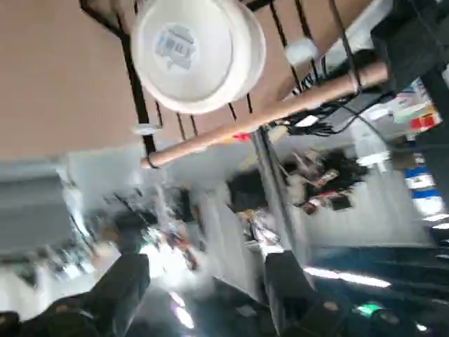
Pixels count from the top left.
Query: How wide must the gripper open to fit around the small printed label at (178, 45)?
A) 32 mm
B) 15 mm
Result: A
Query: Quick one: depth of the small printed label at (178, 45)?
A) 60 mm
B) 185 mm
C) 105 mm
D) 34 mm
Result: B
